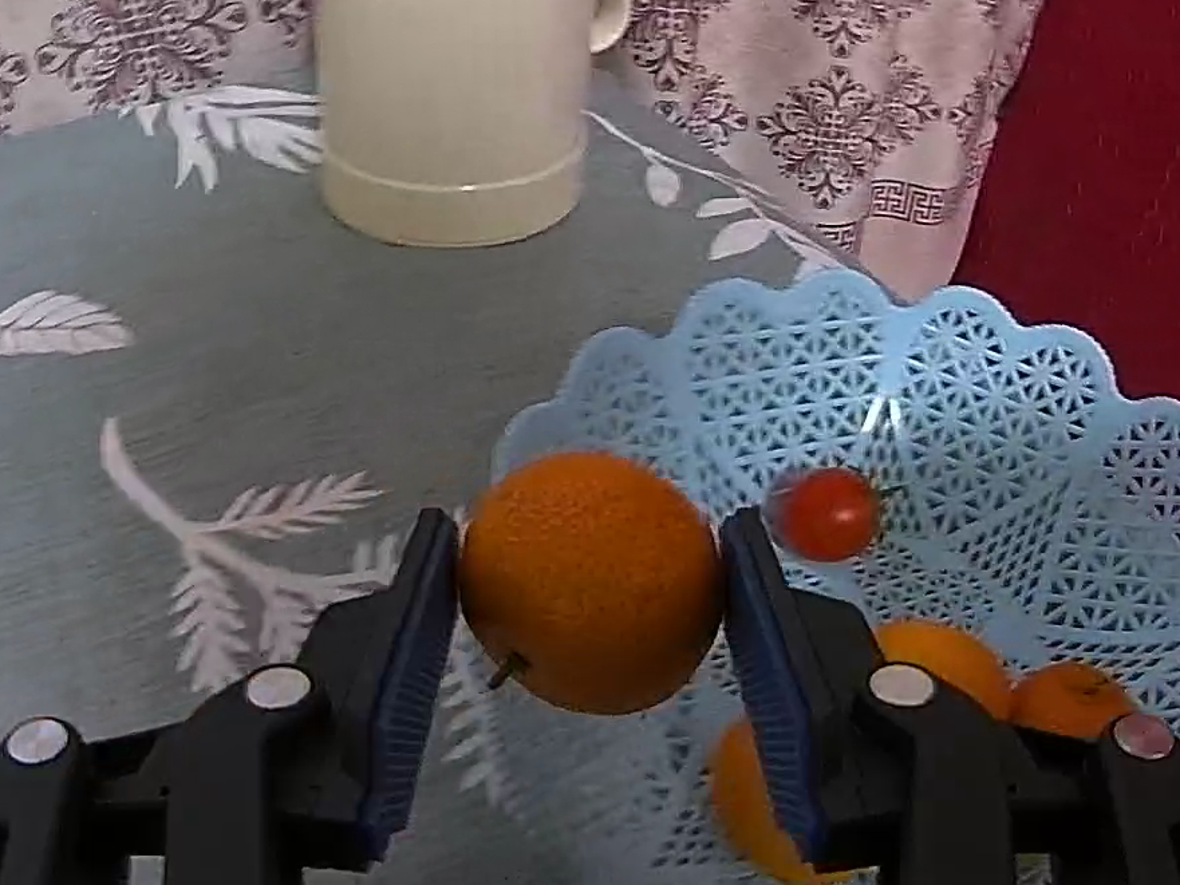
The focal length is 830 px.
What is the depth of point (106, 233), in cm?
33.2
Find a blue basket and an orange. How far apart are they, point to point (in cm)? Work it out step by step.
Blue basket: pixel (1058, 415), depth ≈ 22.6 cm
Orange: pixel (587, 583), depth ≈ 10.3 cm
Difference across the image ≈ 14.8 cm
Depth difference = 22.6 − 10.3 = 12.3 cm
Straight-line distance = √(difference across the image² + depth difference²) = √(14.8² + 12.3²) = 19.2 cm
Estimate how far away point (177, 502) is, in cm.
22.3
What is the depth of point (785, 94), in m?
0.74
